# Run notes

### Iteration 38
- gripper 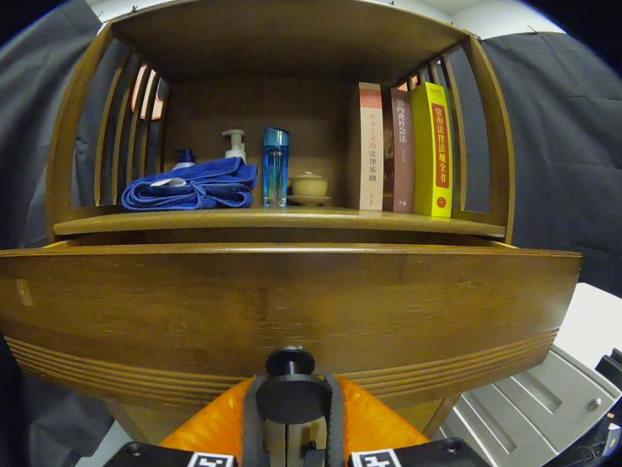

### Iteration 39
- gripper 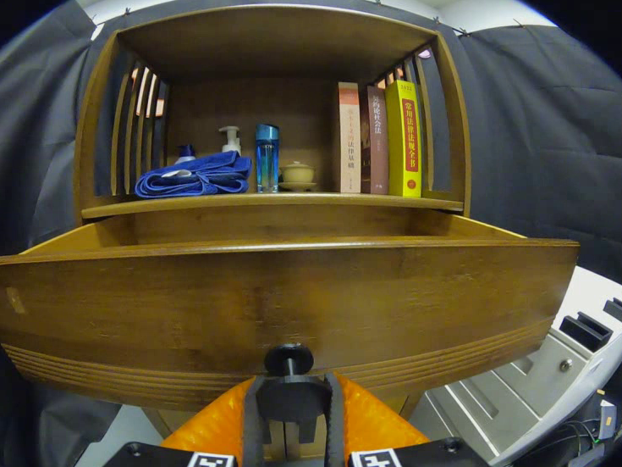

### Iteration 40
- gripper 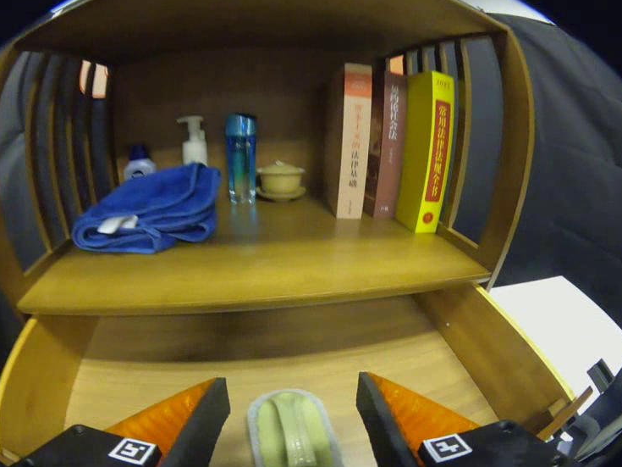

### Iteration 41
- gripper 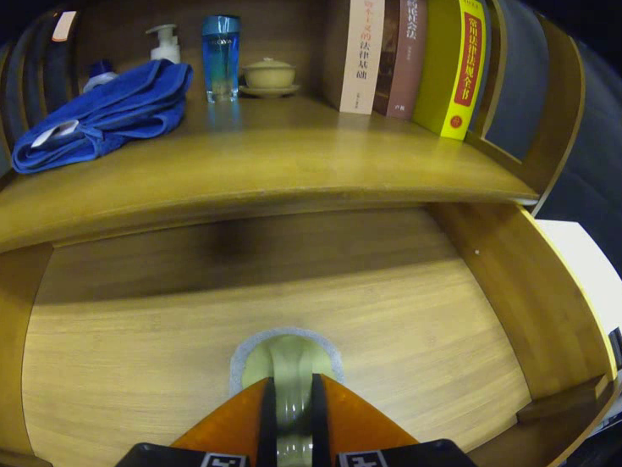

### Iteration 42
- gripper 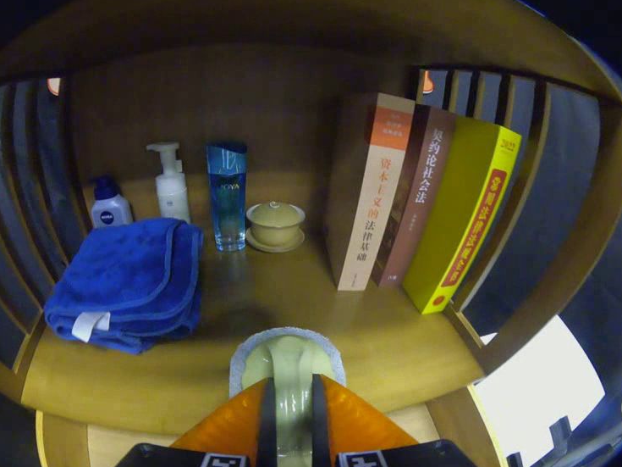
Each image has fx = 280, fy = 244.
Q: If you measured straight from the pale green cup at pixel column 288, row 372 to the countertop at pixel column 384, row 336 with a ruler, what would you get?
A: The real-world distance between the pale green cup at pixel column 288, row 372 and the countertop at pixel column 384, row 336 is approximately 221 mm.
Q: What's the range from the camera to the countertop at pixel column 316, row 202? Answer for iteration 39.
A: From the lens, the countertop at pixel column 316, row 202 is about 369 mm away.
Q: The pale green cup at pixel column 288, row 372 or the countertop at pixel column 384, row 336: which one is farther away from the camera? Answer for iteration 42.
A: Comparing how far the pale green cup at pixel column 288, row 372 and the countertop at pixel column 384, row 336 are from the camera, the farther is the countertop.
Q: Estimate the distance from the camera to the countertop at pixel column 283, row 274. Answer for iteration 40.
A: In camera coordinates, the countertop at pixel column 283, row 274 has a depth of 279 mm.
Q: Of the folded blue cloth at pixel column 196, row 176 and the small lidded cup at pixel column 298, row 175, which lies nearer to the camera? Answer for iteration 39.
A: Looking at the folded blue cloth at pixel column 196, row 176 and the small lidded cup at pixel column 298, row 175, what sits nearer the lens is the folded blue cloth.
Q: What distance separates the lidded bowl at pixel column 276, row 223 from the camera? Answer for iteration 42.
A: From where the picture was taken, the lidded bowl at pixel column 276, row 223 is about 415 mm away.
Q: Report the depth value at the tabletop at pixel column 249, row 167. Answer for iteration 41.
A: The distance between the lens and the tabletop at pixel column 249, row 167 is 174 mm.
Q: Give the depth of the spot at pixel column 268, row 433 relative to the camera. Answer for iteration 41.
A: The spot at pixel column 268, row 433 sits 75 mm from the camera.
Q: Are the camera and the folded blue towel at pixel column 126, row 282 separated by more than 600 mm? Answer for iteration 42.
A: nope
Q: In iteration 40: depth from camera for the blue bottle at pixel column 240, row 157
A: The camera is separated from the blue bottle at pixel column 240, row 157 by 496 mm.
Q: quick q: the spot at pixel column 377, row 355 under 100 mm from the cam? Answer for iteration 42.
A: nope
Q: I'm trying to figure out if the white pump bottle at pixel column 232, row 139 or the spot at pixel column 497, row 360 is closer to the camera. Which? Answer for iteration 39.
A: In the depth comparison of the white pump bottle at pixel column 232, row 139 and the spot at pixel column 497, row 360, the closer one is the spot at pixel column 497, row 360.
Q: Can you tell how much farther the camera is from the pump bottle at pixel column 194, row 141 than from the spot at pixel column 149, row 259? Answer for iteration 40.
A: The distance from the camera to the pump bottle at pixel column 194, row 141 exceeds that to the spot at pixel column 149, row 259 by 184 mm.
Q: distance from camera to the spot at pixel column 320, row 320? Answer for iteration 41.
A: The picture puts the spot at pixel column 320, row 320 at a depth of 238 mm.
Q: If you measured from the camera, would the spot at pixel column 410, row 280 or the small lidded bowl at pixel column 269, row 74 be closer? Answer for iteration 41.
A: Of the spot at pixel column 410, row 280 and the small lidded bowl at pixel column 269, row 74, the one in front from the camera's view is the spot at pixel column 410, row 280.
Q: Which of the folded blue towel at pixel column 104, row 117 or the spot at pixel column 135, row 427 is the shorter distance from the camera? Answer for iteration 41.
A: When the folded blue towel at pixel column 104, row 117 and the spot at pixel column 135, row 427 are compared by distance to the camera, the closer is the spot at pixel column 135, row 427.
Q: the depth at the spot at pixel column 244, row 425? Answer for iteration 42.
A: The distance from the camera to the spot at pixel column 244, row 425 is 78 mm.
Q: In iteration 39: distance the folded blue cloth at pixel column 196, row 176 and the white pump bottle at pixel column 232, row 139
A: Measured point to point, the folded blue cloth at pixel column 196, row 176 and the white pump bottle at pixel column 232, row 139 are 279 mm apart.
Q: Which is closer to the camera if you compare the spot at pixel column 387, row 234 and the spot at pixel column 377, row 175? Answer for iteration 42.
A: In the comparison between the spot at pixel column 387, row 234 and the spot at pixel column 377, row 175, the closer to the camera is the spot at pixel column 377, row 175.
